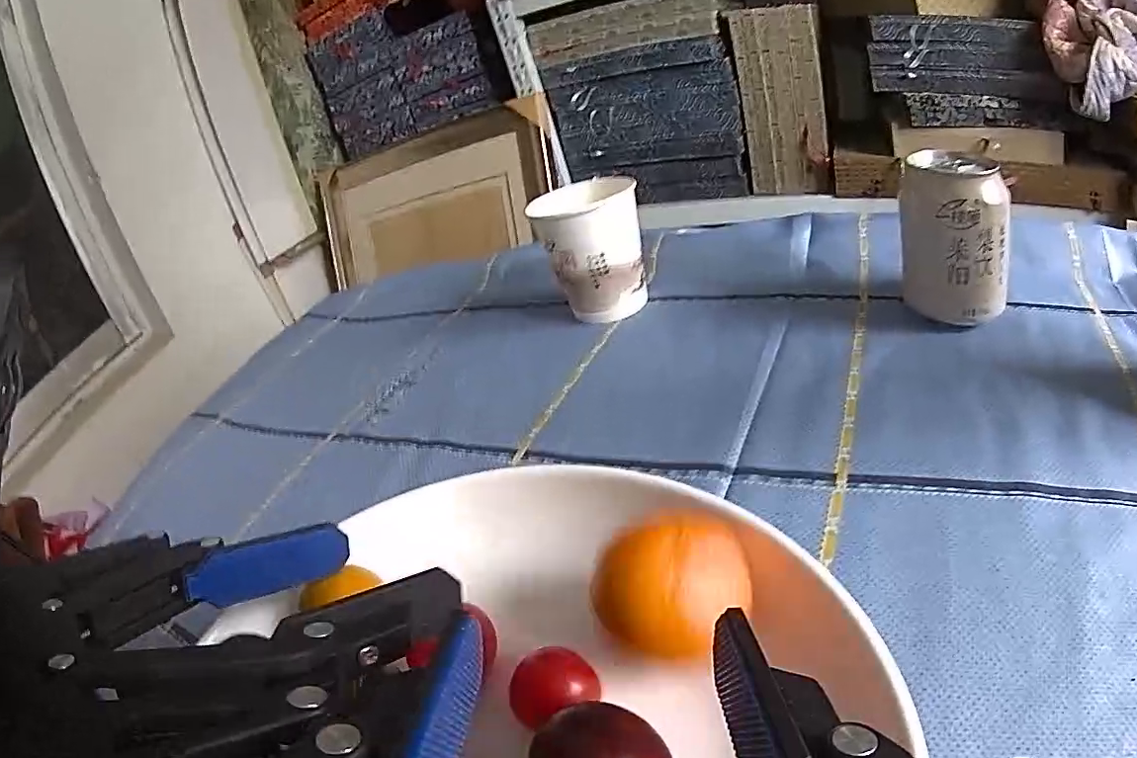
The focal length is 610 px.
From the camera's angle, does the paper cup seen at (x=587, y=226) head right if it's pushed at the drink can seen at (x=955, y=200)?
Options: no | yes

yes

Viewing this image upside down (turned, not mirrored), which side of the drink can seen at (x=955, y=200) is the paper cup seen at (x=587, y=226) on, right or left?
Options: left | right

right

